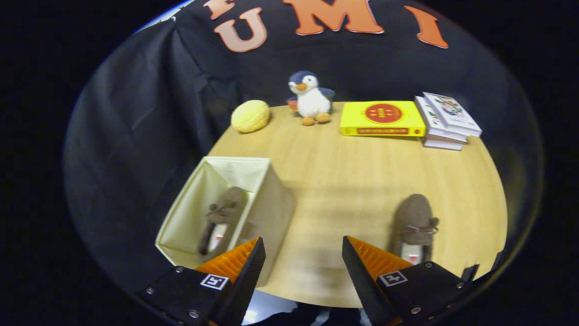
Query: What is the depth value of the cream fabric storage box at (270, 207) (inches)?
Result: 10.5 inches
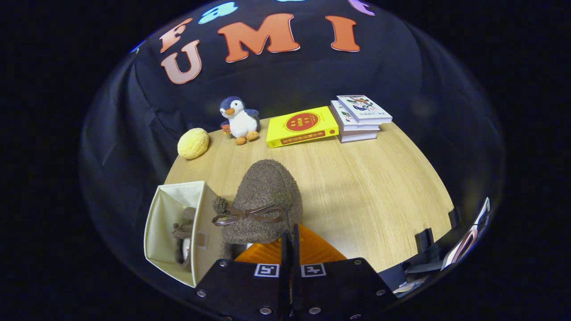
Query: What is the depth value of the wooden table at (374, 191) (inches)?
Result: 14.0 inches
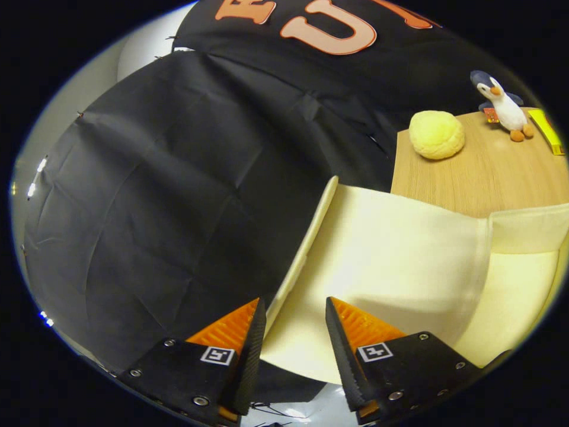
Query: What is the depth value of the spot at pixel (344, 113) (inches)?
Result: 29.3 inches
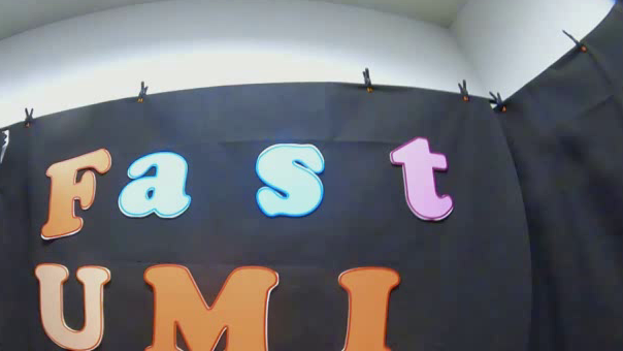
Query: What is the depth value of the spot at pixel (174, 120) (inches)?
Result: 43.0 inches
